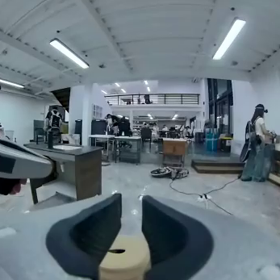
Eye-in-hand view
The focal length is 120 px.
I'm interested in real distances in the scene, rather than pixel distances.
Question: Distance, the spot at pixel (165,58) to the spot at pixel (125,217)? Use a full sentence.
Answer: As the crow flies, the spot at pixel (165,58) to the spot at pixel (125,217) is 361 centimetres.

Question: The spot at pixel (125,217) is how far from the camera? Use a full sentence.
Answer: Seen from the camera, the spot at pixel (125,217) lies at a depth of 127 centimetres.

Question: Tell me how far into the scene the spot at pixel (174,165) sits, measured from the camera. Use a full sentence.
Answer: Along the camera's viewing axis, the spot at pixel (174,165) is 343 centimetres out.

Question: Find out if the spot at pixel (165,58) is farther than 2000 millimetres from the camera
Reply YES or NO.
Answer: YES

